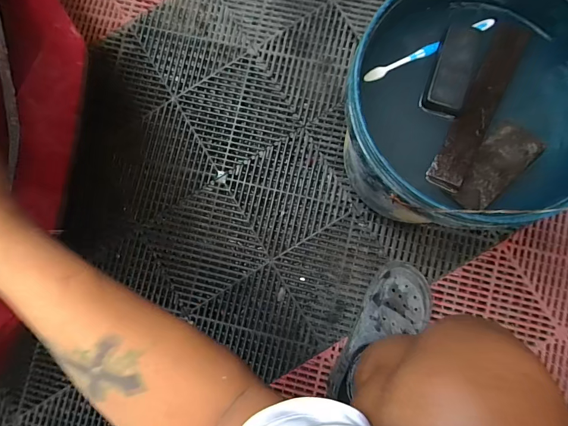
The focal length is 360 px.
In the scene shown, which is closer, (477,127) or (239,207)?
(477,127)

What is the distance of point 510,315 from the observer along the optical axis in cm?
69.3

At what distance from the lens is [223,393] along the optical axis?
28.8cm

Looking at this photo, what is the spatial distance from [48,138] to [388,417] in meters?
0.52

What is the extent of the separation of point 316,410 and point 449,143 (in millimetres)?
362

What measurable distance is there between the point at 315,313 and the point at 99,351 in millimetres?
499

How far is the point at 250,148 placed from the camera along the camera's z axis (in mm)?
752

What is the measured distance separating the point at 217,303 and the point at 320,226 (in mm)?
257

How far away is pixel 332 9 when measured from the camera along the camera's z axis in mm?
777

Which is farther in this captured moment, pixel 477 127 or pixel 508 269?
pixel 508 269

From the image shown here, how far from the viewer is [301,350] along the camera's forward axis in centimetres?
70.1

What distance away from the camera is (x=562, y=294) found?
71.2 cm

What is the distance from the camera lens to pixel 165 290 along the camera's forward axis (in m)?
0.73

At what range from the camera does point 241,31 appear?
778mm

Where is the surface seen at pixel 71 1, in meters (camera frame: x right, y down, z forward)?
(-0.483, -0.479, 0.812)

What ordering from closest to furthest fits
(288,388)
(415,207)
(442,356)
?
1. (442,356)
2. (415,207)
3. (288,388)

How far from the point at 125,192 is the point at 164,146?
0.13 m

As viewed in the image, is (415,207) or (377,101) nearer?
(415,207)

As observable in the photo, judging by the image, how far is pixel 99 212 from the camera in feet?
2.45

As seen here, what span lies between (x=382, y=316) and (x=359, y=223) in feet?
0.62

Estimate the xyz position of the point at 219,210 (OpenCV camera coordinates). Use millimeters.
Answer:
(-134, -4, 738)

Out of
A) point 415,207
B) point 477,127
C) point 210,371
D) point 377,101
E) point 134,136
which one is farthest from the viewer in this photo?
point 134,136

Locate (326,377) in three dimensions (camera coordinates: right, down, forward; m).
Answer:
(0.082, 0.316, 0.688)
